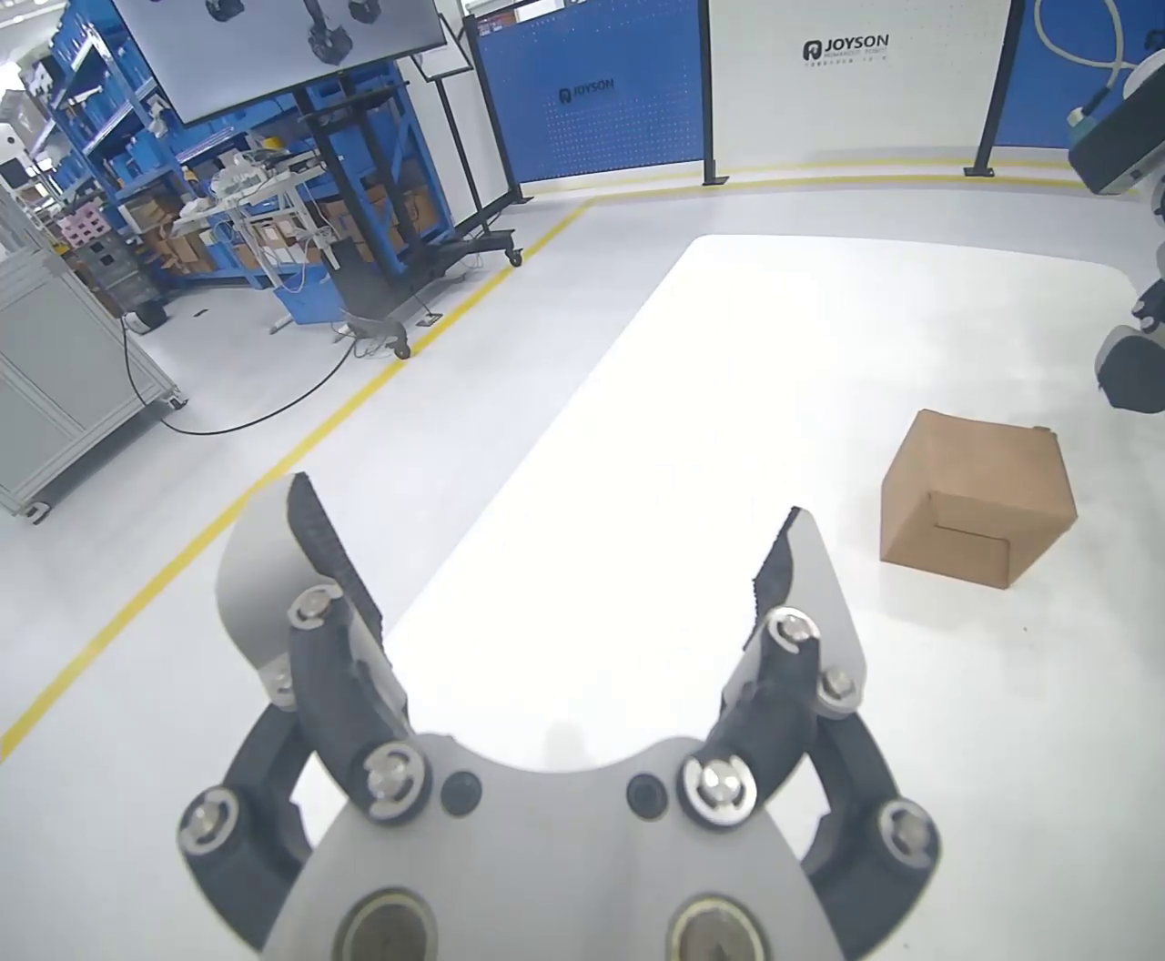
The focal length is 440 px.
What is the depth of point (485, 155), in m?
3.135
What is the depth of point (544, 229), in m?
2.863
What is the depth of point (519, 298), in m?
2.211
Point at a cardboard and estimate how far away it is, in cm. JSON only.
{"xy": [977, 499], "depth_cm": 24.6}
